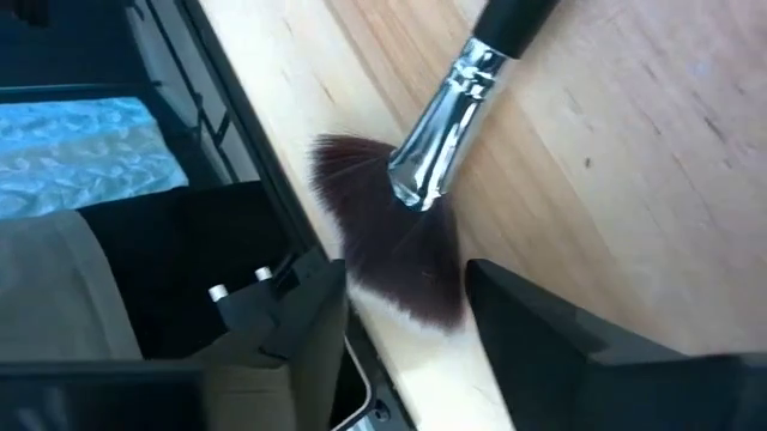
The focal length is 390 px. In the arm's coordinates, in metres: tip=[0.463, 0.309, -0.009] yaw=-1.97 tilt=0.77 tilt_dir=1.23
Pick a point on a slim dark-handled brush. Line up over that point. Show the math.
Slim dark-handled brush: at (381, 183)
Going straight down, the gripper lands at: (438, 267)
Gap right in the picture: about -0.021 m
Gap up in the picture: about 0.022 m
Picture right, in the arm's axes = (cos(yaw), sin(yaw)) = (cos(-1.97), sin(-1.97)) = (-0.389, -0.921)
Picture up, in the arm's axes = (-sin(yaw), cos(yaw)) = (0.921, -0.389)
Move = gap right * picture right + gap up * picture up = -0.021 * (-0.389, -0.921) + 0.022 * (0.921, -0.389) = (0.028, 0.011) m
Goal = tip + move = (0.463, 0.309) + (0.028, 0.011) = (0.491, 0.320) m
Length of the move = sqrt(0.028^2 + 0.011^2) = 0.030 m
Lined up before the move (within 0.02 m)? 0.030 >= 0.02, so no
